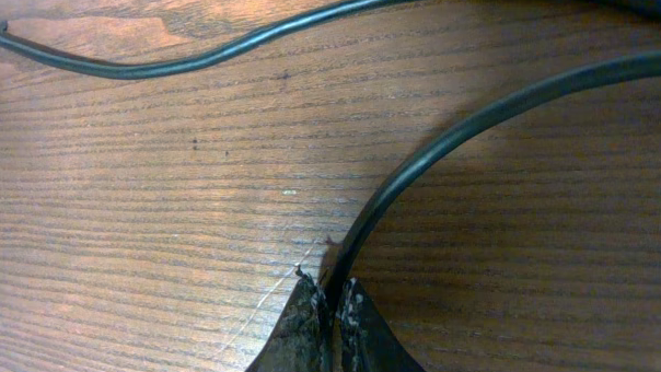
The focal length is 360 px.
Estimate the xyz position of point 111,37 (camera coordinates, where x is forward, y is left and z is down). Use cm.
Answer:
(13.5, 8.6, -5.8)

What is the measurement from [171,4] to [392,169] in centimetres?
10.1

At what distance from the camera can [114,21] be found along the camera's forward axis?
0.14m

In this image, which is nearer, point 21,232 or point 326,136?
point 326,136

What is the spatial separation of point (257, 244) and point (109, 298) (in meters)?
0.07

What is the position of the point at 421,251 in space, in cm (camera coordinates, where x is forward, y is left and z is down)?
(9.5, -2.4, 1.7)

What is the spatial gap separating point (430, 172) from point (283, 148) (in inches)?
1.74

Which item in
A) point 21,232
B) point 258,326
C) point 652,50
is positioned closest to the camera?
point 652,50

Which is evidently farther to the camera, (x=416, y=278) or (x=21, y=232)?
(x=21, y=232)

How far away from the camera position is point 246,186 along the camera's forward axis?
0.370 ft

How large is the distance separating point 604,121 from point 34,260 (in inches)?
7.88

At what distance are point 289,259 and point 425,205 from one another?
4.3 centimetres

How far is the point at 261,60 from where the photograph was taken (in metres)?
0.11

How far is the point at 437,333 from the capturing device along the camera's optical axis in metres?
0.09

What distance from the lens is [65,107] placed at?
0.463 ft

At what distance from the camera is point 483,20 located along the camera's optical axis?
3.67 inches

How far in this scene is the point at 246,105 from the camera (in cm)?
11.4

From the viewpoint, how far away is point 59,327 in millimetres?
136

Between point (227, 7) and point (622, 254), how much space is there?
13.2 cm

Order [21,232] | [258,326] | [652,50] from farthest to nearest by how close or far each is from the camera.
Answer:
[21,232] → [258,326] → [652,50]

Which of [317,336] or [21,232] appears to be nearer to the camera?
[317,336]

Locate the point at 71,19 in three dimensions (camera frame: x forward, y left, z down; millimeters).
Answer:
(143, 107, -69)

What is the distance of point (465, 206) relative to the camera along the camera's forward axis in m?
0.09
